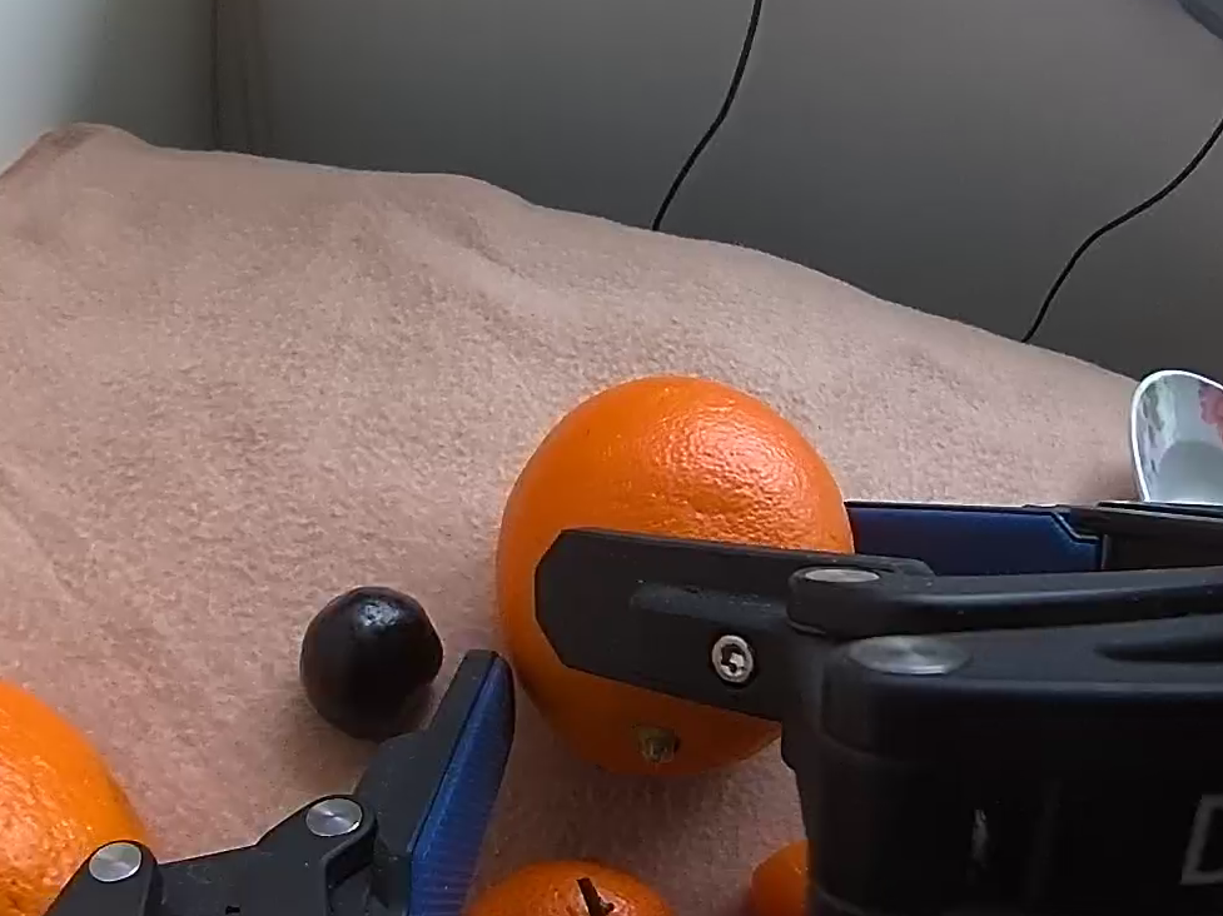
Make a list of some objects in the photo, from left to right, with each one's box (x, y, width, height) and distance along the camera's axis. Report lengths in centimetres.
dark purple round fruit: [299, 587, 144, 151], 12.0 cm
large orange: [497, 377, 355, 398], 11.7 cm

